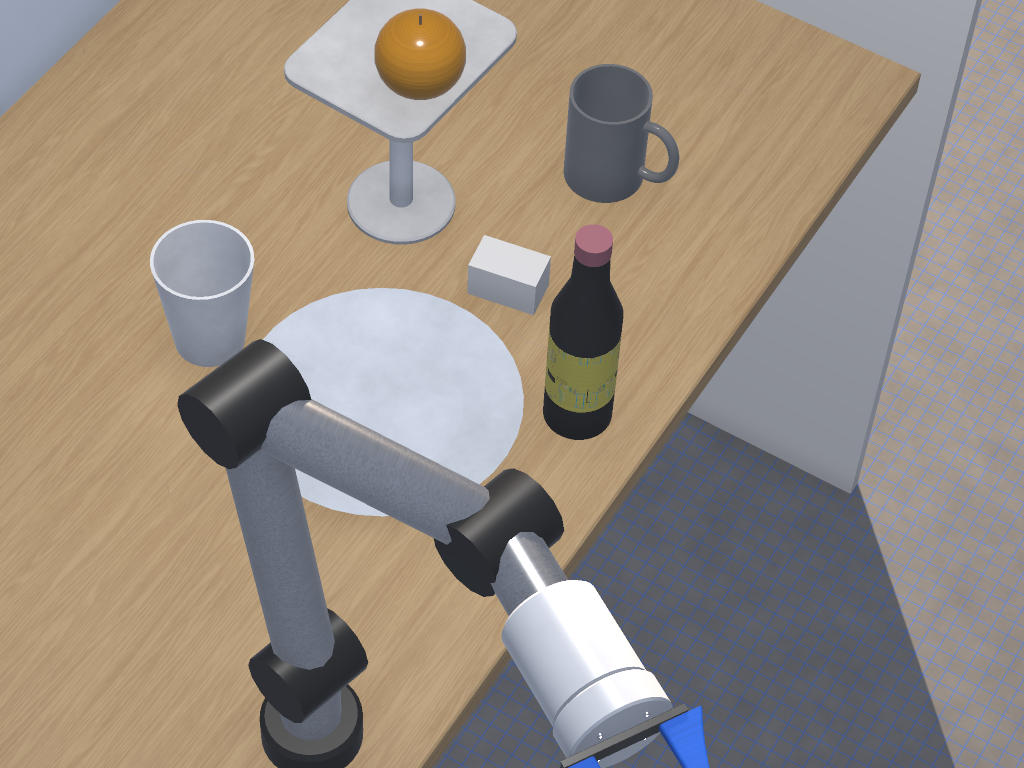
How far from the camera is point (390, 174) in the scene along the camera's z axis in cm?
225.1

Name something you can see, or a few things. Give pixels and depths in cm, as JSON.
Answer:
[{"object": "cup", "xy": [204, 273], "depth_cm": 216.9}, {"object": "plate", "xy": [406, 379], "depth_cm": 216.5}]

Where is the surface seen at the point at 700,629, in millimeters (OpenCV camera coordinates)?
(226, 295, 2997)

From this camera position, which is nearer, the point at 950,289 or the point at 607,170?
the point at 607,170

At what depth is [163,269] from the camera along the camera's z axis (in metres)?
2.130

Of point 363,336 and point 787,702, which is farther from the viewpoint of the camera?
point 787,702

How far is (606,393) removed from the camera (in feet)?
6.885

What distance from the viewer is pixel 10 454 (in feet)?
6.915

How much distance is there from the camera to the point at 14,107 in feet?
7.698

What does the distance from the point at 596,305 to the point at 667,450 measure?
116.0 centimetres

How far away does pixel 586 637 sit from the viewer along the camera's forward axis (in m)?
1.609

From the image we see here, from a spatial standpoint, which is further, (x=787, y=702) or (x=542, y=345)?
(x=787, y=702)

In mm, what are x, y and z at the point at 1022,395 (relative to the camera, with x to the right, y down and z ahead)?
(660, 15, 3227)

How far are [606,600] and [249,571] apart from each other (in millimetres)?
1030

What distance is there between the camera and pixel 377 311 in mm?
2200

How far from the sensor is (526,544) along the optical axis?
1.665 metres

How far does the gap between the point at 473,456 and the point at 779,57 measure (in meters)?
0.571

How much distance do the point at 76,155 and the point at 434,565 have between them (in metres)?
0.559
